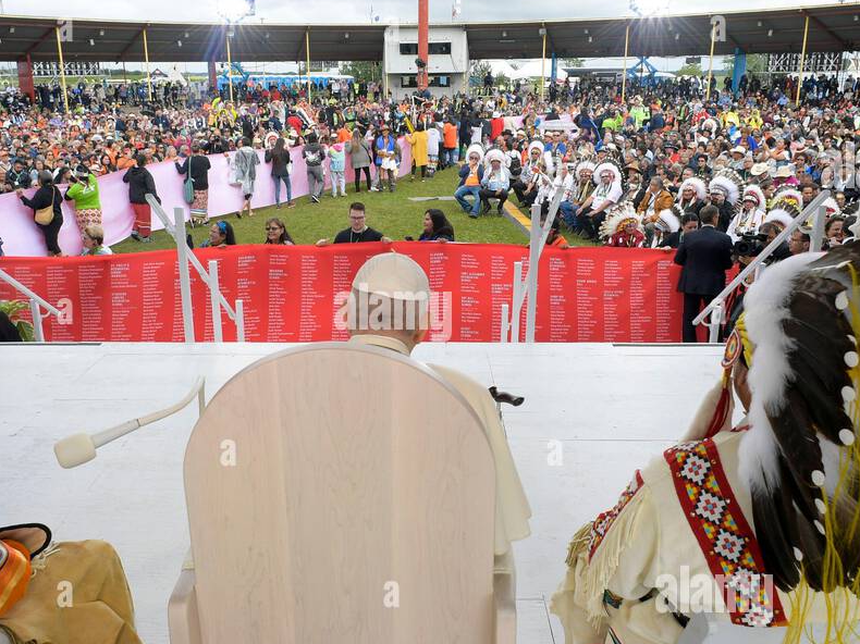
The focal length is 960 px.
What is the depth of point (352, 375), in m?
1.700
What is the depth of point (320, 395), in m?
1.719
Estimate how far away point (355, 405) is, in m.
1.723
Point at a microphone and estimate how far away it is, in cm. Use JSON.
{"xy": [96, 440], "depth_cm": 213.3}
